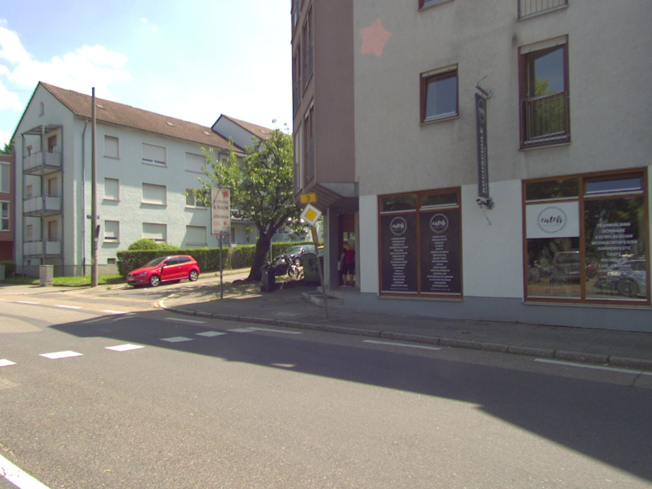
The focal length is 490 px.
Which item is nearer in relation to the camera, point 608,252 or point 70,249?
point 608,252

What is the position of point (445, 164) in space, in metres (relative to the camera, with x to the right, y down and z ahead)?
(2.81, -1.84, 12.02)

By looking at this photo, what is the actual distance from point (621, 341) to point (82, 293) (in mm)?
20759

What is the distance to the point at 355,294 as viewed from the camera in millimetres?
13334

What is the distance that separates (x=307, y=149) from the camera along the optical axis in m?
15.0

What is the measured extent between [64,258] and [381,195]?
2471 centimetres

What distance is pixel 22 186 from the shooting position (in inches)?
1321

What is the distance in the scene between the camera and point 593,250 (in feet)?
34.4

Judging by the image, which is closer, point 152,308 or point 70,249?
point 152,308

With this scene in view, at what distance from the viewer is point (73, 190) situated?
2920 cm

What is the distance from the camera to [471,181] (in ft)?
38.2

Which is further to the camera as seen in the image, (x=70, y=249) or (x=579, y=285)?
(x=70, y=249)

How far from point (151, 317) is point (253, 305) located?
3.32 metres

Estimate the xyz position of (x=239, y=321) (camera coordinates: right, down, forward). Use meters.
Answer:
(-2.24, 1.92, 12.41)

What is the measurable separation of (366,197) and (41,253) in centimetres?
2435

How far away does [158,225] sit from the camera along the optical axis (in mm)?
34492

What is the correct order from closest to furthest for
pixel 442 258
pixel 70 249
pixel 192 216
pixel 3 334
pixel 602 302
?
pixel 3 334 < pixel 602 302 < pixel 442 258 < pixel 70 249 < pixel 192 216

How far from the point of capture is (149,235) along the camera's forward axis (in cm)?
3381

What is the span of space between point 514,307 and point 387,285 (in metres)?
3.07

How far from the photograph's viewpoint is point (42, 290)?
23520 millimetres

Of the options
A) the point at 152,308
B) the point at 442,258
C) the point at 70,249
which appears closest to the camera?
the point at 442,258

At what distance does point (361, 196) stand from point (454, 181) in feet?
8.18

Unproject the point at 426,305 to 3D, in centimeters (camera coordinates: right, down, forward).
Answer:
(242, 144, 1219)
